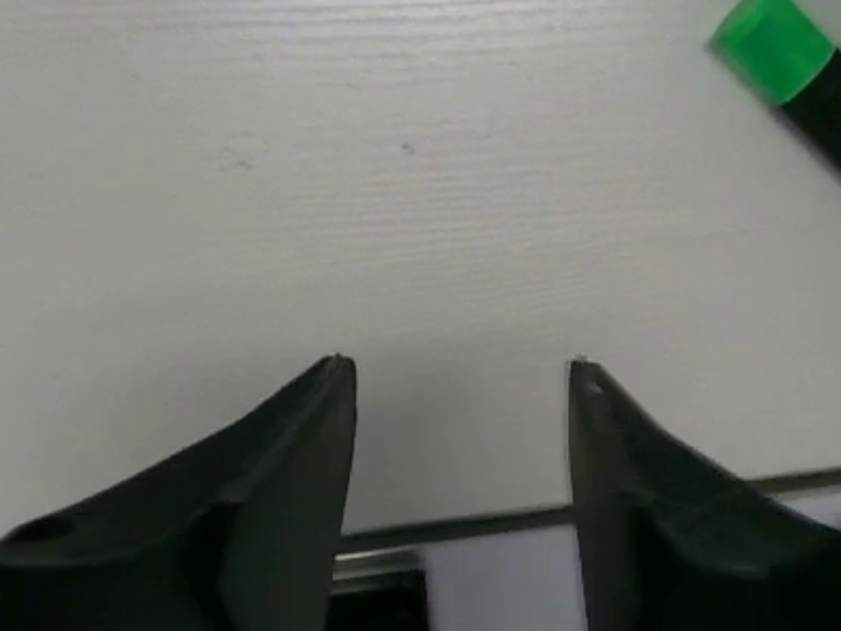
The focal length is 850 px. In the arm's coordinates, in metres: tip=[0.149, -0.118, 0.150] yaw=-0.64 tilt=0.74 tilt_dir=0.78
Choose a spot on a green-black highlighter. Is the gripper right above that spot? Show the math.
Green-black highlighter: at (792, 65)
Going straight down, the gripper lands at: (417, 269)
Gap right in the picture ≈ 0.119 m
Gap up in the picture ≈ 0.068 m
Picture right, in the arm's axes = (cos(yaw), sin(yaw)) = (cos(-0.64), sin(-0.64)) = (0.802, -0.597)
Picture up, in the arm's axes = (-sin(yaw), cos(yaw)) = (0.597, 0.802)
Move = gap right × picture right + gap up × picture up = 0.119 × (0.802, -0.597) + 0.068 × (0.597, 0.802) = (0.136, -0.017) m
Target = tip + move = (0.149, -0.118) + (0.136, -0.017) = (0.285, -0.135) m
Length of the move = √(0.136² + (-0.017)²) = 0.137 m
Lined up (within 0.02 m)? 0.137 ≥ 0.02, so no
